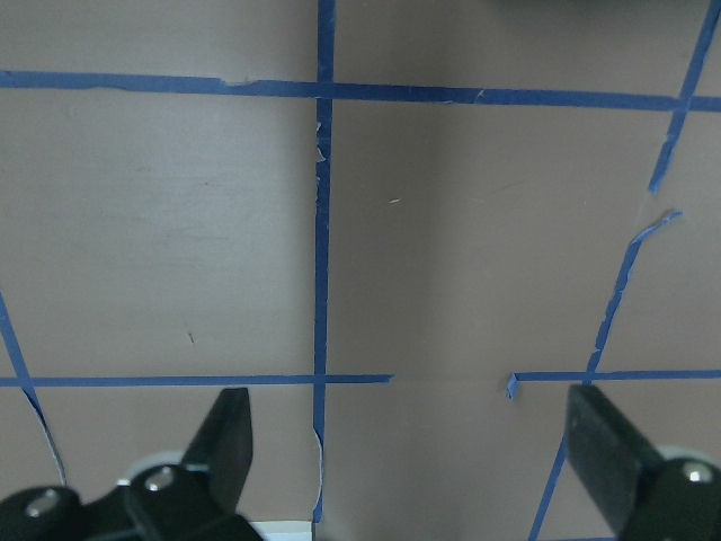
For the log: distance between the point at (46, 511) and the point at (430, 76)?
[a] 14.0 cm
[b] 6.4 cm
[c] 30.5 cm
[d] 2.9 cm
c
Checking: how far is the point at (254, 179) from my camera right now?
[a] 35.4 cm
[b] 67.1 cm
a
Taking the point at (350, 202) as the closer one, how much farther is the point at (46, 471)?
[a] 11.0 cm
[b] 15.7 cm
a
Give me the depth of the point at (430, 76).
[a] 50.2 cm
[b] 33.0 cm
b
